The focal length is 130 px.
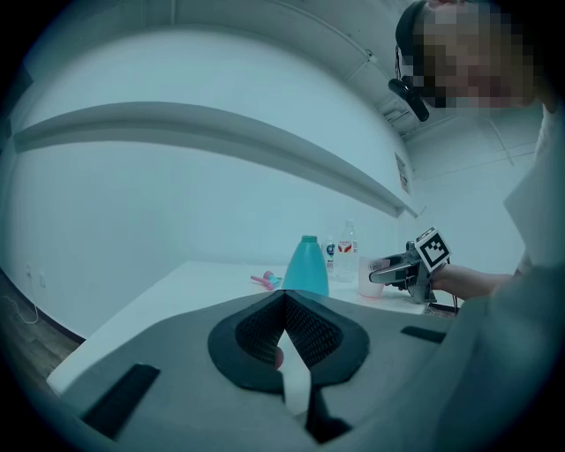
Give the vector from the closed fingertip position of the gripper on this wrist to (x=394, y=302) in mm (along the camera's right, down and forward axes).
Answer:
(242, 124, 123)

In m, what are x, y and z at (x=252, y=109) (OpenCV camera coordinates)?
(-0.178, -0.635, 0.577)

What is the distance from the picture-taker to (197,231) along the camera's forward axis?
1.879 ft

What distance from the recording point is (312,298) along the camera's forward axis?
3.52 inches

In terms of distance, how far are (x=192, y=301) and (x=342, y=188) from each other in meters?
1.125

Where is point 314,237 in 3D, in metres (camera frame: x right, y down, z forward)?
(0.051, 0.021, 0.231)

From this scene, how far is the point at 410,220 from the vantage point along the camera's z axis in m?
1.543

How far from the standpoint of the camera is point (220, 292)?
0.823ft

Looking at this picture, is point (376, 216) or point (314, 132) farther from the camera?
point (376, 216)

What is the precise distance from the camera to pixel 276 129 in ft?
2.110

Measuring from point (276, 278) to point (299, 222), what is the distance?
49.0 centimetres

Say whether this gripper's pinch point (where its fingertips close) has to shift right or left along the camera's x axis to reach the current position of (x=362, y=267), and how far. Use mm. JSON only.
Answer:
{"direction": "right", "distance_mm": 182}

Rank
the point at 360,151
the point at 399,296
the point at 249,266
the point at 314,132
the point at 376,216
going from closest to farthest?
the point at 399,296, the point at 249,266, the point at 314,132, the point at 360,151, the point at 376,216

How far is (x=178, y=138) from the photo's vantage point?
53.6 cm

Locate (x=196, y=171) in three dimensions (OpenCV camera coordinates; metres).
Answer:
(-0.459, -0.278, 0.584)

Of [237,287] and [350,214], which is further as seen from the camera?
[350,214]

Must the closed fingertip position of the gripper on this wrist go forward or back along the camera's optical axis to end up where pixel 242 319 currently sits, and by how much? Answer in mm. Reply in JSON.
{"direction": "back", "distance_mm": 48}

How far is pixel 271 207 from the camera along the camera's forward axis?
75.2cm

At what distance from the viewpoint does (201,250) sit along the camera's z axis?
22.61 inches

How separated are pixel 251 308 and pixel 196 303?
7.50 inches

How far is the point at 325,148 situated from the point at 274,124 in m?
0.355

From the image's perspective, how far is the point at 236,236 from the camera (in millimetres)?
655

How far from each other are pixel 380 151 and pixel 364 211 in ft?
2.401

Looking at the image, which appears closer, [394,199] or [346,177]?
[346,177]

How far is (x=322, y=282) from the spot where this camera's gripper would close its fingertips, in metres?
0.120

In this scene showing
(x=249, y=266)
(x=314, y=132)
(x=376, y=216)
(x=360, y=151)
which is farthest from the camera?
(x=376, y=216)

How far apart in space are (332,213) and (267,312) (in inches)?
37.22
